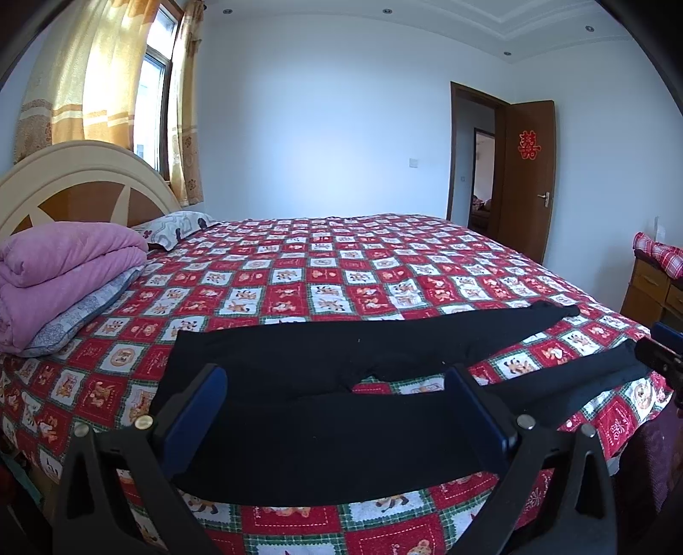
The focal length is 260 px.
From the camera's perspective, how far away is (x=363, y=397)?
0.954 feet

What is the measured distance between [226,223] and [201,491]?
1.51 m

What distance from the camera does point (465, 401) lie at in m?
0.08

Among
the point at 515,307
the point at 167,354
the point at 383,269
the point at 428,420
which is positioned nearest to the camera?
the point at 428,420

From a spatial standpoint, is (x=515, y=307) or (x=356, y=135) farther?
(x=356, y=135)

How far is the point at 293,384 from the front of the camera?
1.034 ft

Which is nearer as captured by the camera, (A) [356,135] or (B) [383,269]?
(B) [383,269]

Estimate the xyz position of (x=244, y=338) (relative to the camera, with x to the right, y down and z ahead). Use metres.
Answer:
(-0.142, 0.075, 0.392)

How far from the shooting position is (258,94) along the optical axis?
1840 mm

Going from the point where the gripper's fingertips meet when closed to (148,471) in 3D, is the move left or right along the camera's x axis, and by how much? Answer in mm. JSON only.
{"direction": "left", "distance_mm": 49}

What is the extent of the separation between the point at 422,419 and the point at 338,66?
9.064 ft

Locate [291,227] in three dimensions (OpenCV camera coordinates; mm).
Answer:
(-216, -323, 1287)

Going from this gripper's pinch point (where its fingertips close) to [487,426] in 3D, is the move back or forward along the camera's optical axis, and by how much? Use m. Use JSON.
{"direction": "back", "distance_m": 0.063}

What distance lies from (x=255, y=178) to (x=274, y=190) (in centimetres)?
21.2

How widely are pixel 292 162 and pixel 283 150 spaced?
5.98 inches

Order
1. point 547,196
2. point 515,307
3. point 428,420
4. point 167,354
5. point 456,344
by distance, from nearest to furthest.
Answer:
point 428,420, point 167,354, point 456,344, point 515,307, point 547,196

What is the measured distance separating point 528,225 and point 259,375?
9.833 feet

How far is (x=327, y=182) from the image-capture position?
2.32 meters

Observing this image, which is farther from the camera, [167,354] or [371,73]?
[371,73]

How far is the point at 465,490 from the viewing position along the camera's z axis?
0.19 meters

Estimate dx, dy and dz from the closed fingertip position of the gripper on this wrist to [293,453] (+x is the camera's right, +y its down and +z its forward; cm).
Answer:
(-4.2, 13.1, 9.8)

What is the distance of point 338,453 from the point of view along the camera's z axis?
232 millimetres

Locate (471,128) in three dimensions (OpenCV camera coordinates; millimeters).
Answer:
(2427, -2888, 3505)

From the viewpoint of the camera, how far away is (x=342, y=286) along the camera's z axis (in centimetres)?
64.3

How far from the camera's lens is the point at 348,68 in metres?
1.82

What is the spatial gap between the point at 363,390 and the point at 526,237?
2920mm

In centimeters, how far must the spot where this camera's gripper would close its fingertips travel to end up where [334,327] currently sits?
31.7
